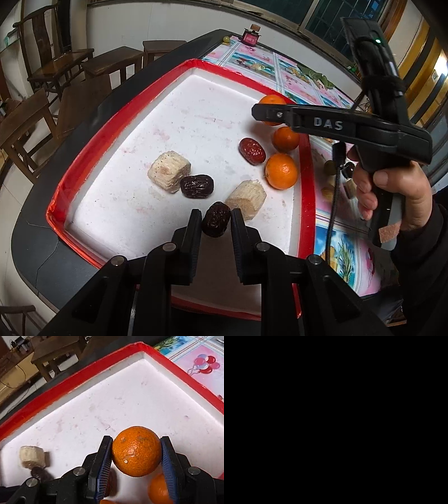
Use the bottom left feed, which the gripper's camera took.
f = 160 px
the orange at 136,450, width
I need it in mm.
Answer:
Approximately 34 millimeters.
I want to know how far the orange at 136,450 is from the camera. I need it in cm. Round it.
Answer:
Depth: 10 centimeters.
